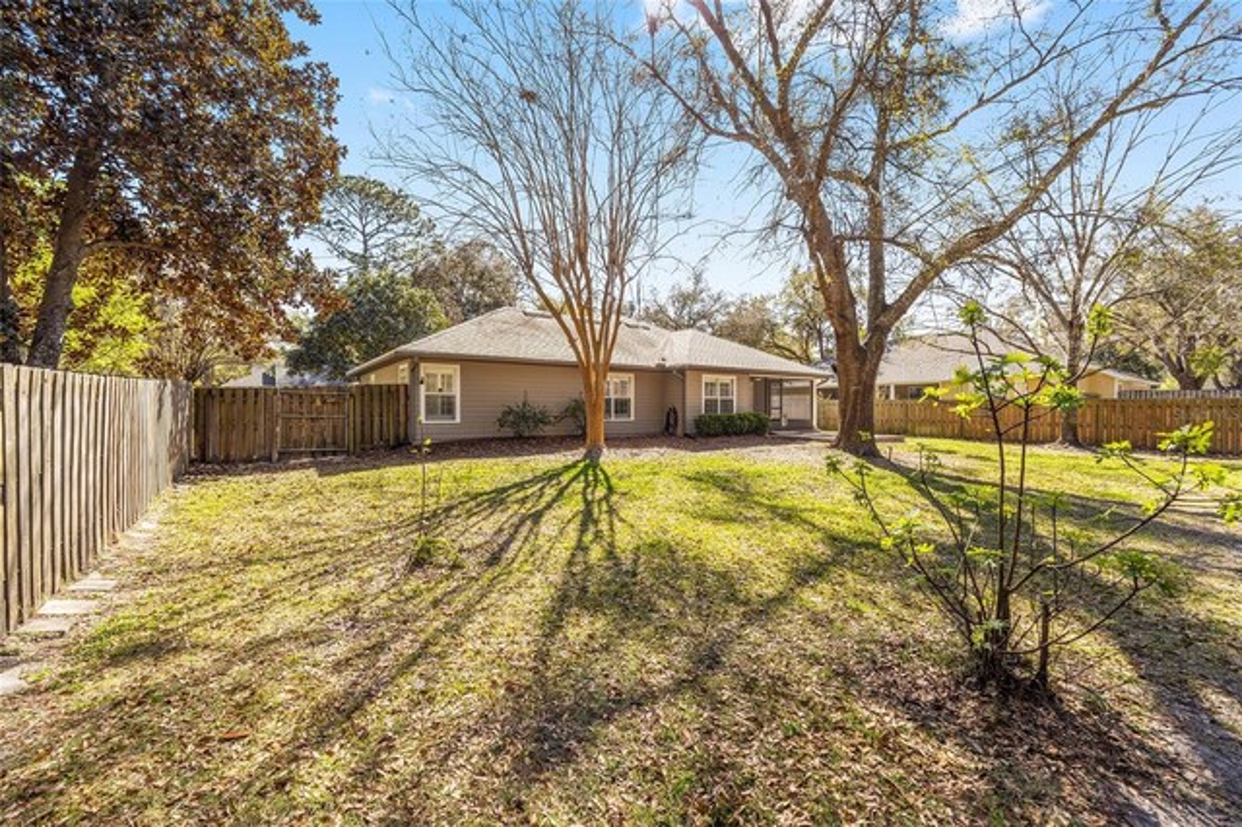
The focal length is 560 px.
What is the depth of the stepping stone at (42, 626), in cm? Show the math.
Endpoints: (18, 628), (72, 628)
Actual size ≈ 34.4 cm
Size in pixels = 72 − 18 = 54 px
Depth = focal length × actual size ÷ size in pixels = 560 × 34.4 ÷ 54 = 356.7 cm
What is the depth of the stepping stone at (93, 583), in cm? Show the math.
Endpoints: (70, 585), (115, 585)
Actual size ≈ 35.8 cm
Size in pixels = 115 − 70 = 45 px
Depth = focal length × actual size ÷ size in pixels = 560 × 35.8 ÷ 45 = 445.5 cm
